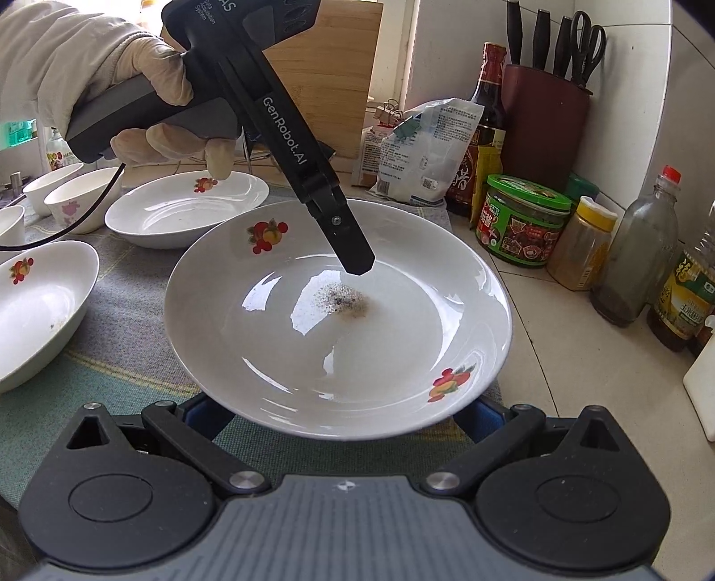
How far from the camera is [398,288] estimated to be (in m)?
0.196

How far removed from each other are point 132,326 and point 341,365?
159 millimetres

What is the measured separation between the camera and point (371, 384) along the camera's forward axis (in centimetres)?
14.4

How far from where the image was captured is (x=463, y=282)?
0.181 m

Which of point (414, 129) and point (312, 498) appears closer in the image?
point (312, 498)

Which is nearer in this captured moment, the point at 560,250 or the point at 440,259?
the point at 440,259

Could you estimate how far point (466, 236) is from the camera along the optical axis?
0.370 meters

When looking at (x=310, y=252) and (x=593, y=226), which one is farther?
(x=593, y=226)

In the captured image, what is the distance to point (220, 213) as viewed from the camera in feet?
1.110

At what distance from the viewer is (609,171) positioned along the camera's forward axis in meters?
0.286

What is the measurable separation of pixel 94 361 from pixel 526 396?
288 millimetres

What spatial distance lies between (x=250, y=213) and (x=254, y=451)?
0.453 ft

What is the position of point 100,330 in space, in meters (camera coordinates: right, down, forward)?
(-0.178, 0.018, 0.193)

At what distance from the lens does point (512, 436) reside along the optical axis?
70 mm

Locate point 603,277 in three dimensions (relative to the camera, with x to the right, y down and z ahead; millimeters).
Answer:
(276, -31, 279)

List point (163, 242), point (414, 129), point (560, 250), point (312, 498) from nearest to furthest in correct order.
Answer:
point (312, 498)
point (163, 242)
point (560, 250)
point (414, 129)

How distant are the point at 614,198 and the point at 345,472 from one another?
40.2 centimetres

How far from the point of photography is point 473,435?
0.346 ft

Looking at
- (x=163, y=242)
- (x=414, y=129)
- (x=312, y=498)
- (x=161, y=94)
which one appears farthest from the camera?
(x=414, y=129)

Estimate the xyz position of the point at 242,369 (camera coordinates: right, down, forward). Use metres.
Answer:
(-0.046, 0.029, 0.142)

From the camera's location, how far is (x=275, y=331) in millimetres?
167

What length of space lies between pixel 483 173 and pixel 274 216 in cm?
27.6

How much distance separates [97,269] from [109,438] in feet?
0.632
